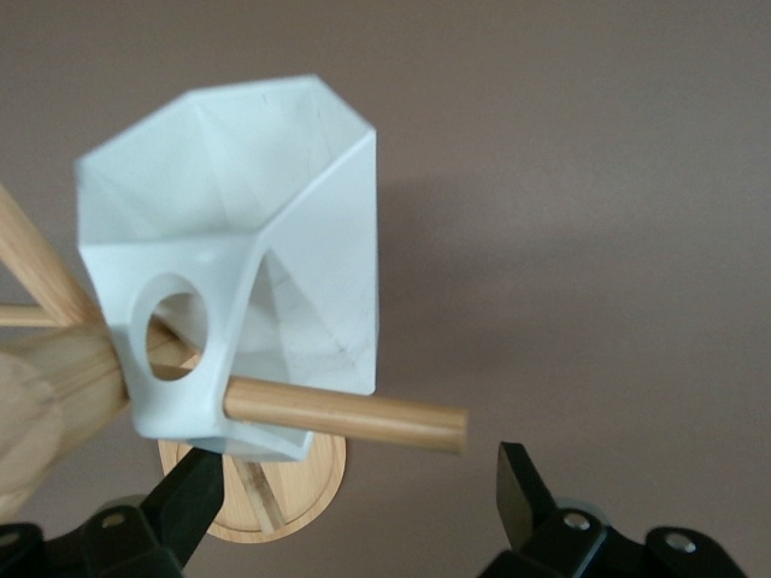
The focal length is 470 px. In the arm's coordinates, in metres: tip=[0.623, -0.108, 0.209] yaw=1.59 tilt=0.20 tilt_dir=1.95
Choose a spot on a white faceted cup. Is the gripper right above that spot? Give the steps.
White faceted cup: pixel (241, 241)
Going straight down, the gripper lands at: (328, 367)
Error right in the image ≈ -0.031 m
Error up in the image ≈ 0.076 m
Image right, in the arm's axes = (cos(yaw), sin(yaw)) = (cos(1.59), sin(1.59)) = (-0.019, 1.000)
Image up, in the arm's axes = (-sin(yaw), cos(yaw)) = (-1.000, -0.019)
Move = error right × image right + error up × image up = -0.031 × (-0.019, 1.000) + 0.076 × (-1.000, -0.019) = (-0.075, -0.032) m
New position = tip + move = (0.623, -0.108) + (-0.075, -0.032) = (0.548, -0.140) m
Distance to move = √((-0.075)² + (-0.032)²) = 0.082 m
Lined up (within 0.02 m)? 0.082 ≥ 0.02, so no
